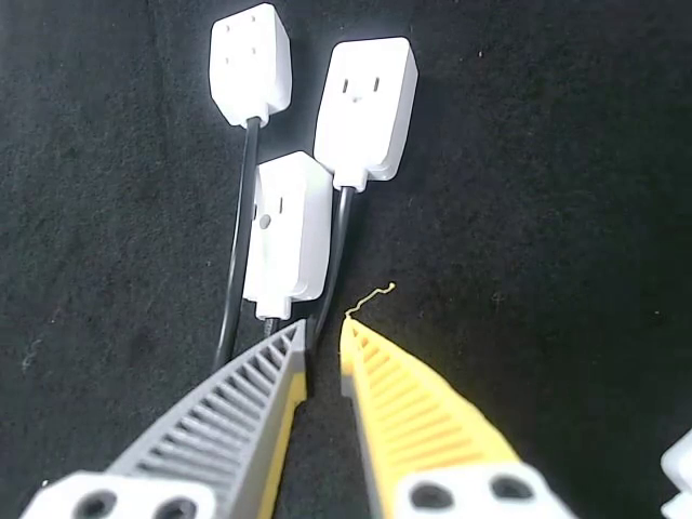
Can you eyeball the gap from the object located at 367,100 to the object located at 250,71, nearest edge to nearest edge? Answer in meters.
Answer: 0.019
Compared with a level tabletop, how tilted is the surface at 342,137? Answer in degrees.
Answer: 7
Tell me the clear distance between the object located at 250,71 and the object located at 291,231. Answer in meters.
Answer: 0.024
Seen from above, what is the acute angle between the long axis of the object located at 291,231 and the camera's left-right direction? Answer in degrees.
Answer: 86
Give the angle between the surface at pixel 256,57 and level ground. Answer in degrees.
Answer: 3
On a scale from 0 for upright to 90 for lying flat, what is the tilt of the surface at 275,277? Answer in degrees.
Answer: 75
